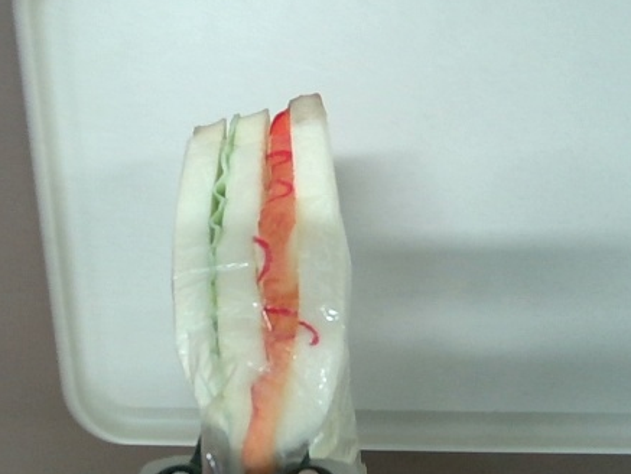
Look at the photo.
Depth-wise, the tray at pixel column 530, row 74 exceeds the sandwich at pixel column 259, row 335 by 13.1cm.
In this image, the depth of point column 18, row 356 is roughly 32.3cm.
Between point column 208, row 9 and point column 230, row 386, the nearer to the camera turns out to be point column 230, row 386.
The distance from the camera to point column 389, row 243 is 29.4cm.
